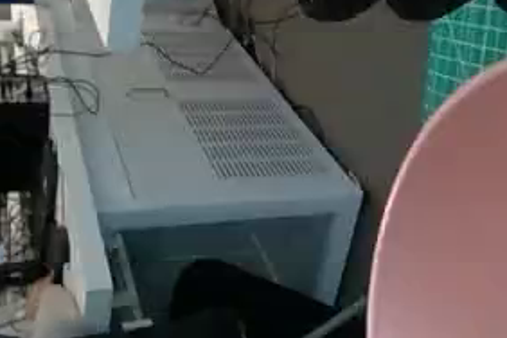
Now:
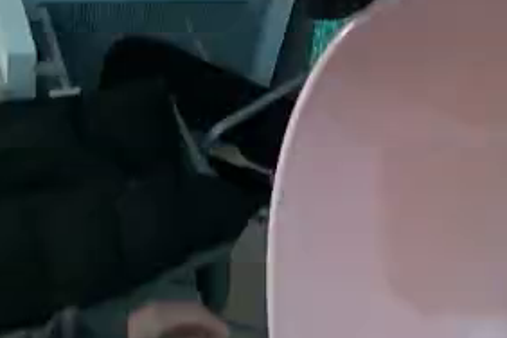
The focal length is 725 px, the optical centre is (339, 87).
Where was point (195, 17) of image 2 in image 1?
[261, 236]
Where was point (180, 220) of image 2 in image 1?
out of view
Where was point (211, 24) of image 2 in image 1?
[277, 242]
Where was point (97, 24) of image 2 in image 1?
[170, 251]
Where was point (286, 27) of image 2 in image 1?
[351, 240]
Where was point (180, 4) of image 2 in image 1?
[248, 225]
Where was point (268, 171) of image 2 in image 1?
out of view
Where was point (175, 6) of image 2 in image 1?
[242, 227]
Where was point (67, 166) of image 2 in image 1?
out of view
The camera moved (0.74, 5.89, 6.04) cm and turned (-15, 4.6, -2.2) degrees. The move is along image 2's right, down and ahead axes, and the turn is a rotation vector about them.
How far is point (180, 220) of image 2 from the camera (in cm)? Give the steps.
Same point in image 1: out of view, so can't triangulate
Depth ≈ 120.7 cm
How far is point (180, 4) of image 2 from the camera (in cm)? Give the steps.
Same point in image 1: (248, 225)
Lens distortion: small
Corrected for the turn = (248, 225) rotated by (15, -4.6, 2.2) degrees = (188, 29)
Disparity in y = 29 − 4 = 25 px
Pixels from centre = 29 − 87 = -58 px
Depth = (focal length × move down − pixels from centre × move ahead) ÷ disparity = (725 × 5.89 − (-58) × 6.04) ÷ 25 = (4270.25 − (-350.32)) ÷ 25 = 4620.57 ÷ 25 = 184.8 cm
